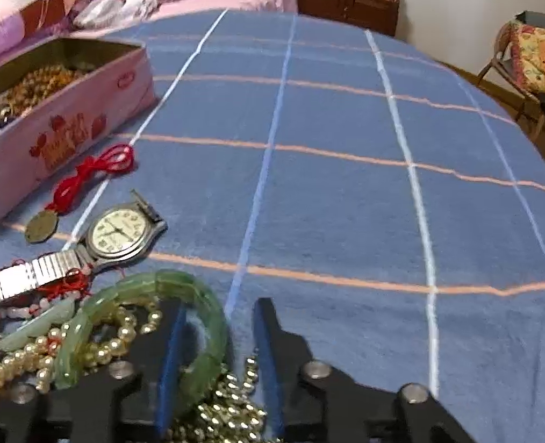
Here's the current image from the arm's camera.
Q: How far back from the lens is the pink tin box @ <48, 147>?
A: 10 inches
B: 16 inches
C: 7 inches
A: C
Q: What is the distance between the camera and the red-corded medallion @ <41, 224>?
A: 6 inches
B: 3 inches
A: A
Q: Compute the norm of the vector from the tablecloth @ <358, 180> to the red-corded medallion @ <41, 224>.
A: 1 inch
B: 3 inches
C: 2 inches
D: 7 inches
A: D
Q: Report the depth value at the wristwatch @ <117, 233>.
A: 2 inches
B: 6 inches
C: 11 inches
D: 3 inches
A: B
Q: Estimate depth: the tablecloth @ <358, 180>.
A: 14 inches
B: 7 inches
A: B
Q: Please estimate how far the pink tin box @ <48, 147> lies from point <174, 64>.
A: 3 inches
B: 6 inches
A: B
